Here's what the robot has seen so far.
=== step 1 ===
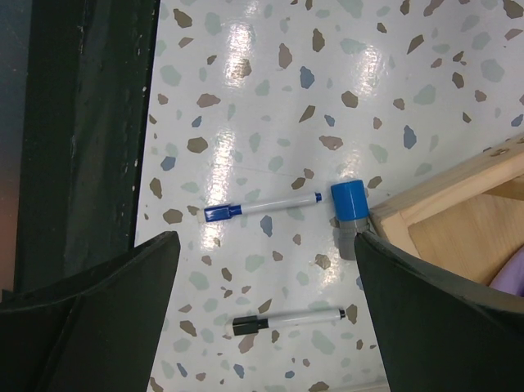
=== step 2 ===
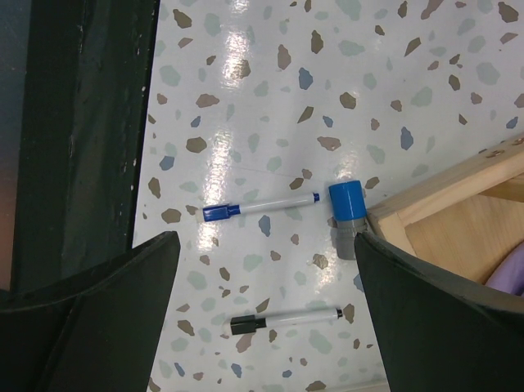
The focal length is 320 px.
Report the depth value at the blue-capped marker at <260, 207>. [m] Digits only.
0.292
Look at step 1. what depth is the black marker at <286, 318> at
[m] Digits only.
0.300
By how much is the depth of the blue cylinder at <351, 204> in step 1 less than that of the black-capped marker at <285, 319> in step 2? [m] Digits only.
0.040
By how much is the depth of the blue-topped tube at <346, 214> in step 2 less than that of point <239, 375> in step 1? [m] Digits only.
0.050
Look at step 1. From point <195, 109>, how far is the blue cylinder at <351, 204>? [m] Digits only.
0.160
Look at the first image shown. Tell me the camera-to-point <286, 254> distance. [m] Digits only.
0.298
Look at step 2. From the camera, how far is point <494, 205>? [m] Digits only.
0.276
